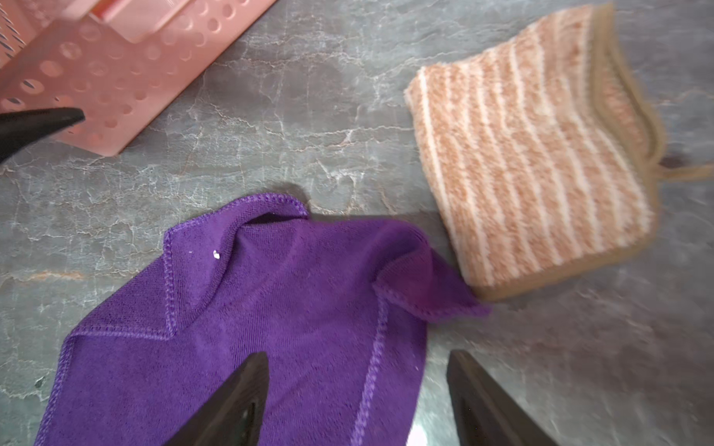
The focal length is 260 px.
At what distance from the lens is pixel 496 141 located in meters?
0.16

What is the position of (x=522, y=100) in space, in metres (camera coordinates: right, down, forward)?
(0.102, -0.070, 0.161)

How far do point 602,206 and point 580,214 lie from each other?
1.2 centimetres

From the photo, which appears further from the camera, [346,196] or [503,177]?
[346,196]

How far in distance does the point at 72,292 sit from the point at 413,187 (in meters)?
0.28

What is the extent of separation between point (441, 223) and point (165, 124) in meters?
0.24

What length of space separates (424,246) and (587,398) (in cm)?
12.4

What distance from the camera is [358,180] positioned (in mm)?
191

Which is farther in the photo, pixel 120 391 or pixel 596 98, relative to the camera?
pixel 120 391

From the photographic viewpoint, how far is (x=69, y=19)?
0.448 feet

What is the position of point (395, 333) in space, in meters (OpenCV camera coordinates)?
(0.025, 0.065, 0.166)

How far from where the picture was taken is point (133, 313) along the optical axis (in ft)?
0.63

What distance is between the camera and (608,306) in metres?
0.16

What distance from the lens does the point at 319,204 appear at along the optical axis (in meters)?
0.19

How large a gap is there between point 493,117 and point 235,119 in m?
0.19

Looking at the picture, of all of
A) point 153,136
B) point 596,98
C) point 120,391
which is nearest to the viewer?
point 596,98

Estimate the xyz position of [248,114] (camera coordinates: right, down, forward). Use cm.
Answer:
(-8.9, -8.3, 21.2)

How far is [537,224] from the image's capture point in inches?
6.04

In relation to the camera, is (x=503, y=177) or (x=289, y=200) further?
(x=289, y=200)

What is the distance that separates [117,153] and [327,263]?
19.9 cm

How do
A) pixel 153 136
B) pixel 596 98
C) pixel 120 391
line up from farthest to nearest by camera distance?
pixel 153 136 → pixel 120 391 → pixel 596 98

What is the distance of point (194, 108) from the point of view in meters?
0.22

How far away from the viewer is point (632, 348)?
0.15 meters
